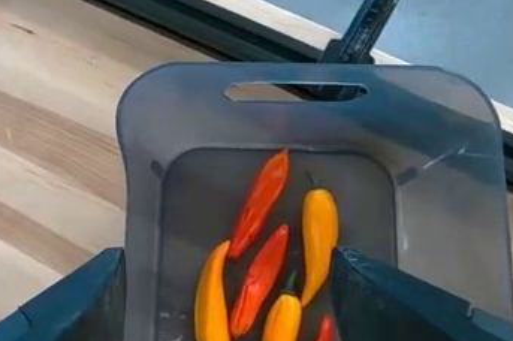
Input: How far is the yellow-orange pepper near column 320, row 213 displaced sideways from the gripper fingers? Round it.
Output: Right: 5 centimeters
Input: is the thin red pepper near column 274, row 175 left of the jaws
Output: No
Input: Tell me the along-axis distance from the gripper's tips to the thin red pepper near column 274, row 175. Round it.
Output: Approx. 13 centimeters
Input: What's the remaining forward stroke to the yellow-orange pepper near column 320, row 213? Round it.
Output: Approx. 12 centimeters
